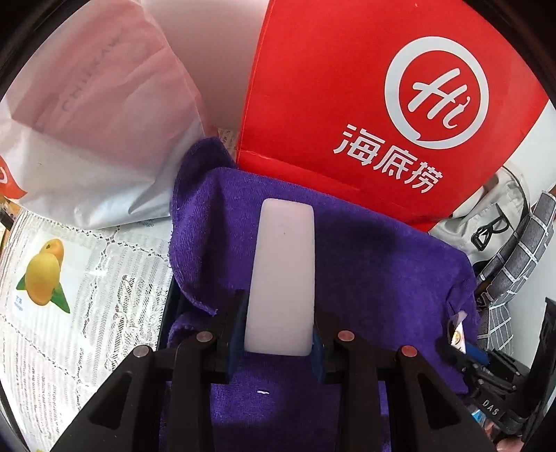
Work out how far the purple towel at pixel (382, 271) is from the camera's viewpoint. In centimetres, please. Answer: 18.9cm
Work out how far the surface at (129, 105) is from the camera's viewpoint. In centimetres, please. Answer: 7.3cm
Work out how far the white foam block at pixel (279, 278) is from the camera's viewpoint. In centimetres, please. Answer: 9.8cm
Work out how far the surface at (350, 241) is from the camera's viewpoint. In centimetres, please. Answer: 18.6cm
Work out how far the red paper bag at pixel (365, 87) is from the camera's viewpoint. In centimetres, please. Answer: 9.0cm
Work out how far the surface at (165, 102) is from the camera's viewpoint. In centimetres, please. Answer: 9.5cm
